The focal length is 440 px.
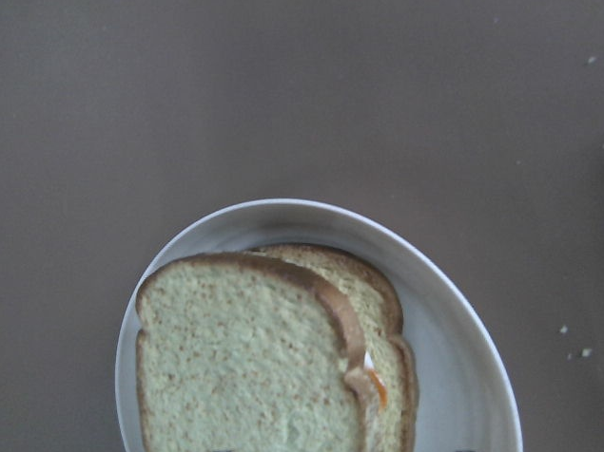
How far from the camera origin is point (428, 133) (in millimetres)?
197

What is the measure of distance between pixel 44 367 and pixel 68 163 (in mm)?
146

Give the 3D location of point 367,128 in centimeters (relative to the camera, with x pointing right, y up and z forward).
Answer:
(3.1, 4.6, 20.8)

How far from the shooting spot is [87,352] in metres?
0.292

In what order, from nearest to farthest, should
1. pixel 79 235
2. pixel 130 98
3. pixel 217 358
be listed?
pixel 217 358 < pixel 130 98 < pixel 79 235

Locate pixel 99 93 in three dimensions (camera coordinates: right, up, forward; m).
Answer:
(-0.126, 0.083, 0.274)

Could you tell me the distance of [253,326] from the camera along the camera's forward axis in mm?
174

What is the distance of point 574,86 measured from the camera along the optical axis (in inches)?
6.85

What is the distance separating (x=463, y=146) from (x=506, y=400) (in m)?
0.107

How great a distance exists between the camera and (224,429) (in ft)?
0.602

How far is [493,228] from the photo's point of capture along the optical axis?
18.9cm

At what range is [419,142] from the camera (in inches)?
7.84

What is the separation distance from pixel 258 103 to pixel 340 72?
4.6 cm

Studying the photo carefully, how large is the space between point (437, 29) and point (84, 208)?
233 mm

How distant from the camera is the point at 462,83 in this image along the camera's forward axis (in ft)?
0.625

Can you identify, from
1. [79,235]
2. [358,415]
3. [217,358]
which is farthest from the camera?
[79,235]

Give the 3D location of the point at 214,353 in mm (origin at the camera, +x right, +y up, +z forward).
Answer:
(-36, -53, 183)

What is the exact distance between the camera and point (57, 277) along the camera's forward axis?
30.0 cm

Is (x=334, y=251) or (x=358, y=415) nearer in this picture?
(x=358, y=415)

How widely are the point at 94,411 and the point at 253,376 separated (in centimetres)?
17.9

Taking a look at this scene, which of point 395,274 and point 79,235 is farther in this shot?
point 79,235

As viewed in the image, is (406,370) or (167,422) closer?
(406,370)

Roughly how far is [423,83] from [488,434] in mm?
154
